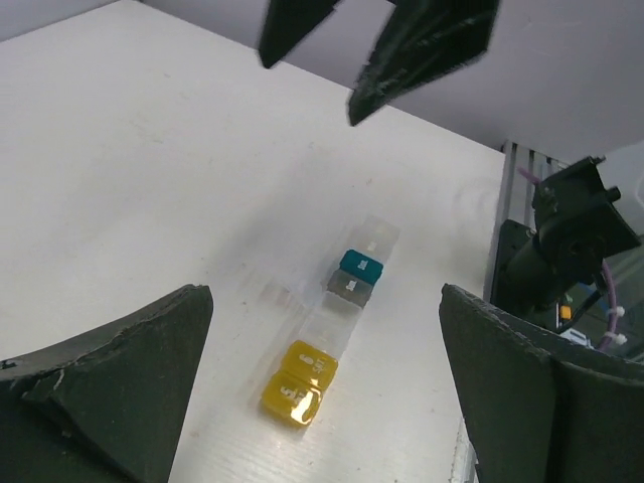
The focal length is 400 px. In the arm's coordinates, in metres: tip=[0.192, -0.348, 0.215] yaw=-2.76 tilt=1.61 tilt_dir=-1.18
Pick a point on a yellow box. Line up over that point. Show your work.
Yellow box: at (292, 399)
Where the gripper would land: (269, 440)
Offset right in the picture ≈ 0.012 m
Offset up in the picture ≈ 0.023 m
Picture right, in the arm's axes = (cos(yaw), sin(yaw)) = (cos(-2.76), sin(-2.76)) = (-0.928, -0.372)
Picture up, in the arm's axes = (-sin(yaw), cos(yaw)) = (0.372, -0.928)
Move = offset right × picture right + offset up × picture up = 0.012 × (-0.928, -0.372) + 0.023 × (0.372, -0.928) = (-0.003, -0.026) m
Goal = tip + move = (0.192, -0.348) + (-0.003, -0.026) = (0.189, -0.374) m
Distance to move = √((-0.003)² + (-0.026)²) = 0.026 m
Lined up to begin with (within 0.02 m)? 0.026 ≥ 0.02, so no
